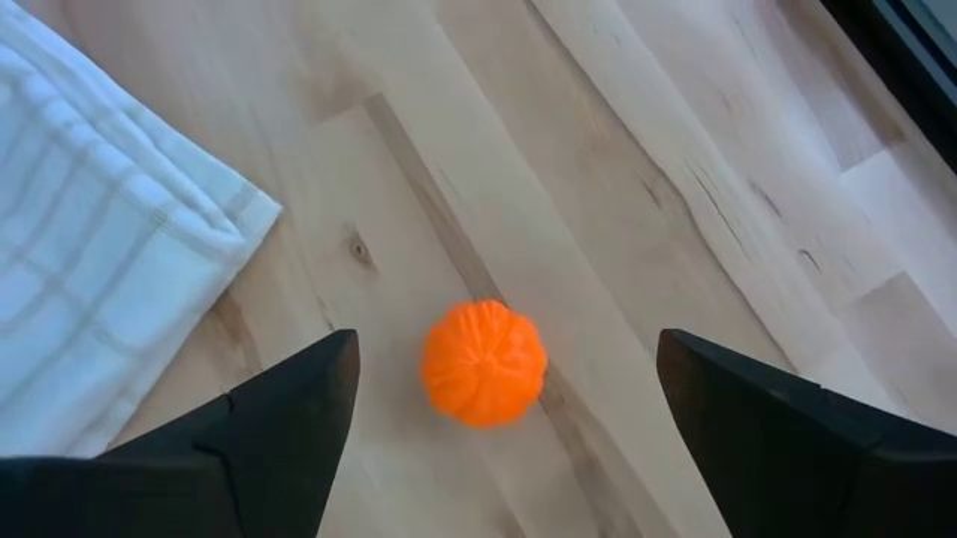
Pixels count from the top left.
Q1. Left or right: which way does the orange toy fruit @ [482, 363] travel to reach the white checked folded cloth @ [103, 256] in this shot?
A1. left

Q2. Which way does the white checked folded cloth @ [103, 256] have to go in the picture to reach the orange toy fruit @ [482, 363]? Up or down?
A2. down

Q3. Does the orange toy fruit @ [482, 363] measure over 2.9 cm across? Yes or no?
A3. yes

